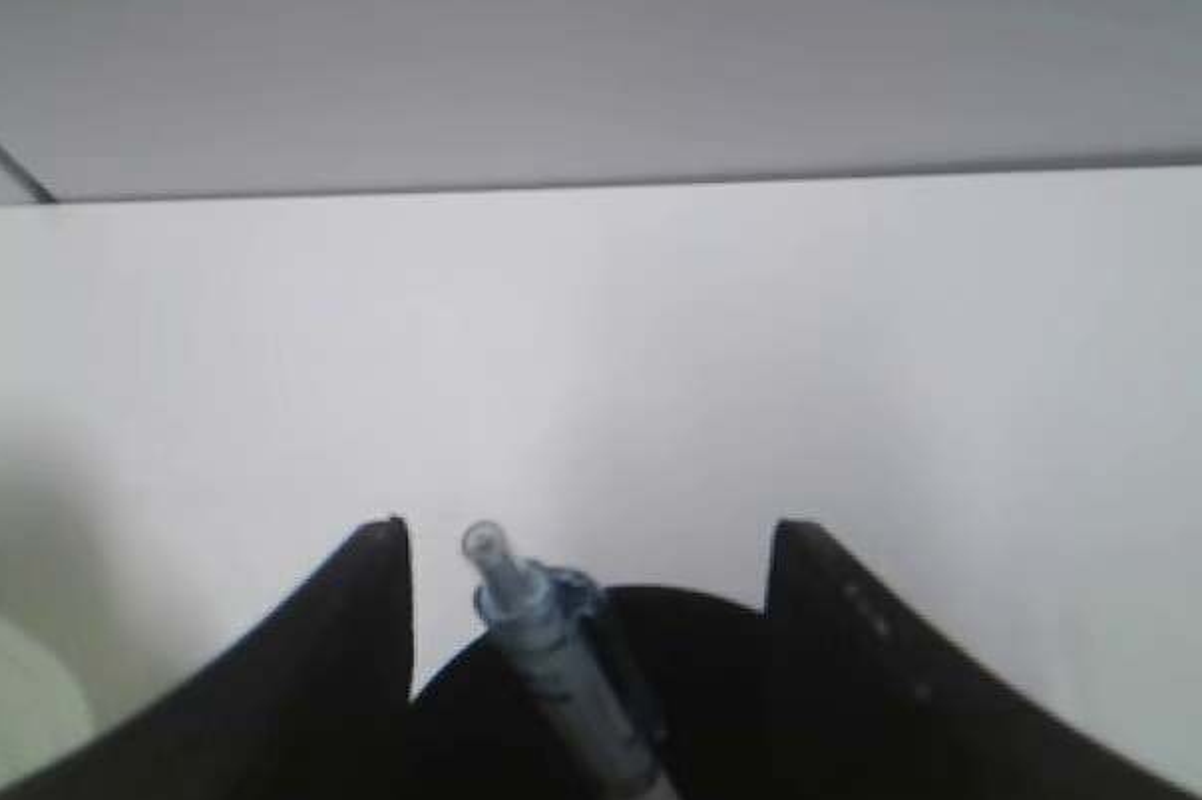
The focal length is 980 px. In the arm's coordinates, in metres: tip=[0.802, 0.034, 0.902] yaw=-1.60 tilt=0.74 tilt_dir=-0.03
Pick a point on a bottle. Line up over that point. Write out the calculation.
Bottle: pixel (4, 703)
Going straight down, the gripper lands at: (583, 628)
Offset right in the picture ≈ -0.114 m
Offset up in the picture ≈ -0.010 m
Picture right, in the arm's axes = (cos(yaw), sin(yaw)) = (cos(-1.60), sin(-1.60)) = (-0.029, -1.000)
Picture up, in the arm's axes = (-sin(yaw), cos(yaw)) = (1.000, -0.029)
Move = offset right × picture right + offset up × picture up = -0.114 × (-0.029, -1.000) + (-0.010) × (1.000, -0.029) = (-0.007, 0.114) m
Goal = tip + move = (0.802, 0.034) + (-0.007, 0.114) = (0.795, 0.148) m
Distance to move = √((-0.007)² + 0.114²) = 0.114 m
Lined up to begin with (within 0.02 m)? 0.114 ≥ 0.02, so no
